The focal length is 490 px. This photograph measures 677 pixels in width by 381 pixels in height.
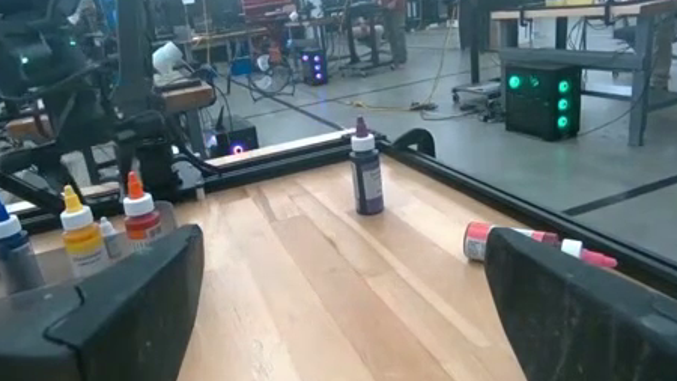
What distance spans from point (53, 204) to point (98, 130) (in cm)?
22.0

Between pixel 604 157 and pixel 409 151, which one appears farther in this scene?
pixel 604 157

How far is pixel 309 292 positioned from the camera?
1.511ft

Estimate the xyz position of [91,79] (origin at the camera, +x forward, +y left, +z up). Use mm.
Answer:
(525, 281, 126)

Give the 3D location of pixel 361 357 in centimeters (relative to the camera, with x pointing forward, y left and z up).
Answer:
(37.1, -1.7, -12.5)

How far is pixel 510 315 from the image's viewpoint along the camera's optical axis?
100 mm

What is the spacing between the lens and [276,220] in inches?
24.40

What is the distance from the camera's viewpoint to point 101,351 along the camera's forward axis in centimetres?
6.2

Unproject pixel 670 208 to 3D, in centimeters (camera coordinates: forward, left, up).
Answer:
(223.1, -144.0, -7.6)

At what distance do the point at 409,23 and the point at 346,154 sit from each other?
426.1 cm

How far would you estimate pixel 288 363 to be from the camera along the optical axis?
37.1 cm

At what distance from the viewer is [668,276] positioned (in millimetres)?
399

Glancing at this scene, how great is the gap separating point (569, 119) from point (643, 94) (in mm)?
417

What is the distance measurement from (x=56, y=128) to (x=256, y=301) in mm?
292

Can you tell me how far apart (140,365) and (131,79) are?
66.7 cm

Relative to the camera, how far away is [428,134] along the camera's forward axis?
0.799 meters

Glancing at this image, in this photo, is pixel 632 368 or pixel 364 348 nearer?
pixel 632 368

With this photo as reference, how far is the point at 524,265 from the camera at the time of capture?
0.094 m

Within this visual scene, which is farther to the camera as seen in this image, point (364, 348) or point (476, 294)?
point (476, 294)

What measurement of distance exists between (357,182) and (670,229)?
198.2 centimetres

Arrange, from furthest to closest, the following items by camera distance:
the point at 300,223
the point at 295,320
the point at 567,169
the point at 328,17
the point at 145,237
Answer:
the point at 328,17
the point at 567,169
the point at 300,223
the point at 145,237
the point at 295,320

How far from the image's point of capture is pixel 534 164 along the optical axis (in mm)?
2854

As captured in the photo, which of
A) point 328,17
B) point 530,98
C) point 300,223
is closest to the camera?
point 300,223
